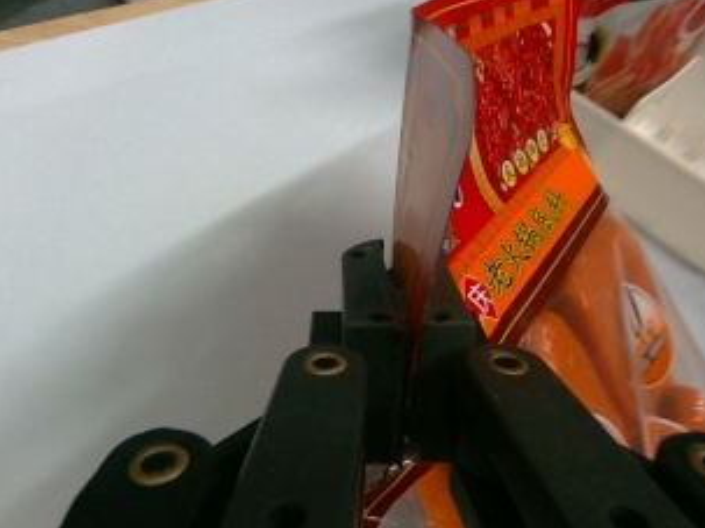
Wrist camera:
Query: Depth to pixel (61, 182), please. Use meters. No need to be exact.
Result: Roughly 0.22 meters from the viewpoint.
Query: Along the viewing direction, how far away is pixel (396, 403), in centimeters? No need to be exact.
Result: Looks like 8 centimeters.
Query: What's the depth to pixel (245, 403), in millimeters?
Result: 186 millimeters or so.
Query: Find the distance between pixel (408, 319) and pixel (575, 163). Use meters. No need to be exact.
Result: ~0.14 meters
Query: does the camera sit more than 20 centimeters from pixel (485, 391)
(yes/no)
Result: No.
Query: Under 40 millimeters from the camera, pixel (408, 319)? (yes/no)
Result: No.
